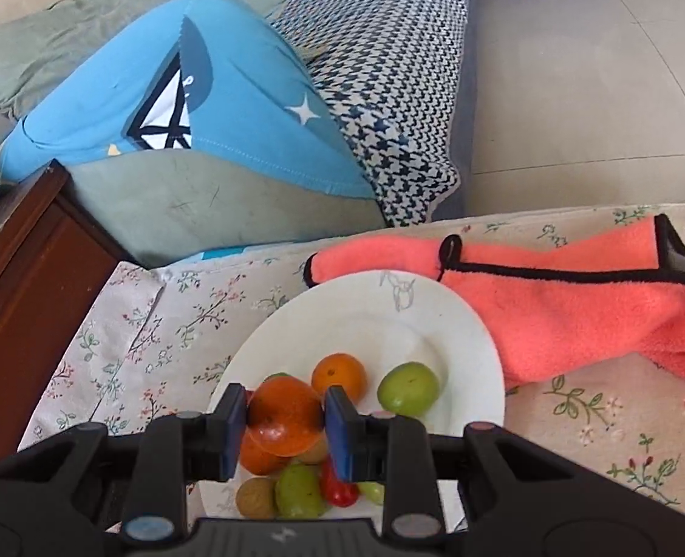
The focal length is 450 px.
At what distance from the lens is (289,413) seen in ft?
0.44

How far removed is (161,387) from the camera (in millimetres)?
373

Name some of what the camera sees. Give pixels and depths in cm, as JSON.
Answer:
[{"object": "green fruit", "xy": [408, 387], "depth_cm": 23.0}, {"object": "plate", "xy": [410, 306], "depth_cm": 28.6}, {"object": "pink cloth", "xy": [561, 306], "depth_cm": 21.5}]

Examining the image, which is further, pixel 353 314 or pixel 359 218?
pixel 359 218

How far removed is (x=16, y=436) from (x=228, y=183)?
1.153 feet

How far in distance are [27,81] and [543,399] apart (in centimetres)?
83.0

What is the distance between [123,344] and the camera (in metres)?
0.44

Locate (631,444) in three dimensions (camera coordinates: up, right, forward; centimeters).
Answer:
(-8.3, 15.4, 18.9)

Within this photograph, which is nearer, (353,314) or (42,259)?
(353,314)

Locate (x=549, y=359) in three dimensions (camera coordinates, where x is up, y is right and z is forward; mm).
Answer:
(-41, 109, 216)

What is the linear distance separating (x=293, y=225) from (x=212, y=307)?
0.358 ft

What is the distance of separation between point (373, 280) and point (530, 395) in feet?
0.43

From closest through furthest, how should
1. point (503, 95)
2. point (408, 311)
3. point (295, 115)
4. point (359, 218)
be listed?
point (408, 311) → point (295, 115) → point (359, 218) → point (503, 95)

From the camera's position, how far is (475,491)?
3.01 inches

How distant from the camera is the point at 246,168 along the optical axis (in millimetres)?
373

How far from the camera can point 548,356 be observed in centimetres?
21.6

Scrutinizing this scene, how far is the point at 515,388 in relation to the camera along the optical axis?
24.2 cm

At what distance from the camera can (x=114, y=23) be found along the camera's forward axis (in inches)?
28.76
